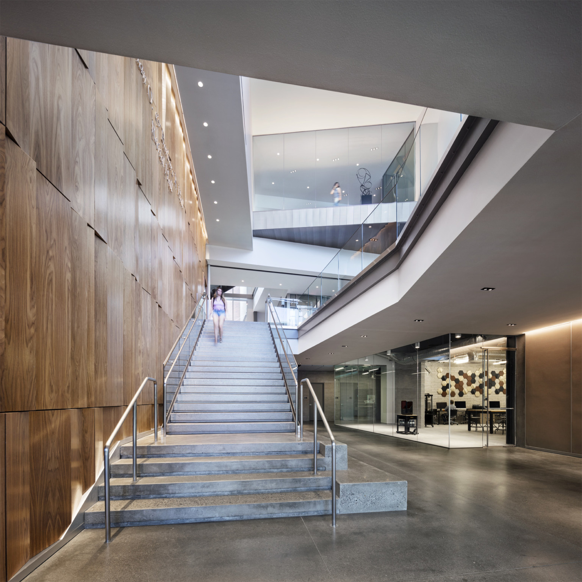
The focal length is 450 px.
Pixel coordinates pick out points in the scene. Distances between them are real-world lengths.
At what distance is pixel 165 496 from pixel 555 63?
5.20m

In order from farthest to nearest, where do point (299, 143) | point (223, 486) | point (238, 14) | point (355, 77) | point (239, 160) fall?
point (299, 143)
point (239, 160)
point (223, 486)
point (355, 77)
point (238, 14)

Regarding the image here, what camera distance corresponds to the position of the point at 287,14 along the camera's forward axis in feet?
7.06

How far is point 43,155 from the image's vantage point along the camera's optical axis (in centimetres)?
360

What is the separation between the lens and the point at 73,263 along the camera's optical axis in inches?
167

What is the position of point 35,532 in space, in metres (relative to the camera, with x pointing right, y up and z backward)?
(-1.98, -1.87, -3.47)

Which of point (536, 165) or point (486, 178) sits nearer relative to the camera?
point (536, 165)

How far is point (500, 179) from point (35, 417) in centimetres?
422

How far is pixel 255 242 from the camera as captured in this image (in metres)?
18.6

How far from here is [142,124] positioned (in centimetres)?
689

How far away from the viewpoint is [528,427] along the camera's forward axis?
1187 centimetres

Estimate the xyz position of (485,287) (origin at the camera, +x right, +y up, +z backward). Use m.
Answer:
(2.97, 0.06, -6.80)

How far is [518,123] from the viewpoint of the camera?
9.35 feet

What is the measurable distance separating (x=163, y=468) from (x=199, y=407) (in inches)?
108

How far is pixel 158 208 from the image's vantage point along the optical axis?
8094 mm

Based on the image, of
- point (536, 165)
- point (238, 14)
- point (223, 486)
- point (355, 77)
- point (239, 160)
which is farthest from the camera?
point (239, 160)

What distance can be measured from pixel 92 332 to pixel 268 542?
8.94 ft

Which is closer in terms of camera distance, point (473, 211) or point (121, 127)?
point (473, 211)

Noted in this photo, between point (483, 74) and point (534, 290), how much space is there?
5.42 metres

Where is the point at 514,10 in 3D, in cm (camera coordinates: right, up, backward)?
(104, 131, -208)

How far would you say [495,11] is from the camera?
209 cm

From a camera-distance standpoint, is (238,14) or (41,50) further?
(41,50)

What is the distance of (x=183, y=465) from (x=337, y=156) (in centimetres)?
1826
